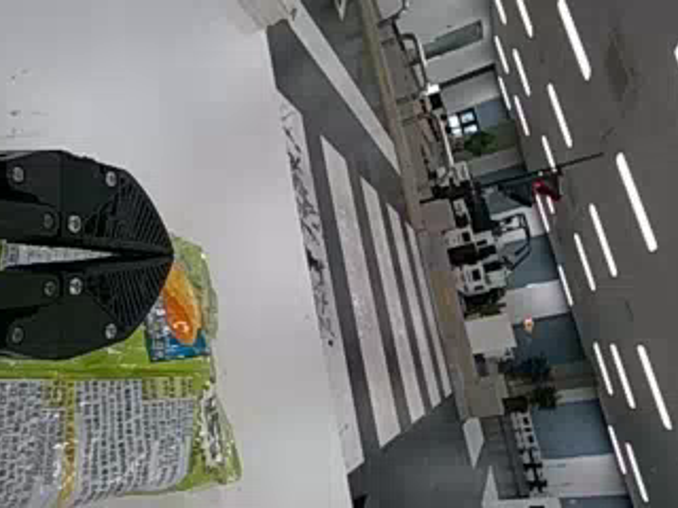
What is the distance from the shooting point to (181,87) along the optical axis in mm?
415

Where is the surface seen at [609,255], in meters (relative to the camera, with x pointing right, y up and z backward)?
(4.426, -0.015, -7.817)

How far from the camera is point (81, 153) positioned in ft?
0.935

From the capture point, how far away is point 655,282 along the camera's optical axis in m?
5.926

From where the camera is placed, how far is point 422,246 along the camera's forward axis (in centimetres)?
682.3

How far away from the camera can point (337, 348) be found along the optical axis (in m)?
2.690

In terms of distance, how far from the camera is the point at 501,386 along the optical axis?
793.5cm

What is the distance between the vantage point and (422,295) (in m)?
5.831

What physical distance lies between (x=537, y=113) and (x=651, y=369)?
587.9cm

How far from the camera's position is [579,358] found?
13558 millimetres

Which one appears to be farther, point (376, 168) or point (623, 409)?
point (623, 409)

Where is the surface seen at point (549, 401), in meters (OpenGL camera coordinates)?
(6.007, -4.219, -13.528)

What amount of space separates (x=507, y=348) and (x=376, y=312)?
5.688 meters

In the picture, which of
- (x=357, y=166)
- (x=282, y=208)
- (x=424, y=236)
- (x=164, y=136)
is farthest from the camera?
(x=424, y=236)

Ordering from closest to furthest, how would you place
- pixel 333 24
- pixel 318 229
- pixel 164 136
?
1. pixel 164 136
2. pixel 318 229
3. pixel 333 24

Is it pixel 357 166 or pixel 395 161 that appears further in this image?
pixel 395 161

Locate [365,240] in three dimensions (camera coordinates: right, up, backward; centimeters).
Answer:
(21.6, 11.7, -391.7)

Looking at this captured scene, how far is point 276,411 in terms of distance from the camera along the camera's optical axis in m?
0.428

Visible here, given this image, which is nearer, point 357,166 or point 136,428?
point 136,428

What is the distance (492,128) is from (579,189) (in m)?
6.073

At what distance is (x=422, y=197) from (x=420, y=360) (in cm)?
305.2

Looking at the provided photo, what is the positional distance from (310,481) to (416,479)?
3.463 metres

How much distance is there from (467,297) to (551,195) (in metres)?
3.868
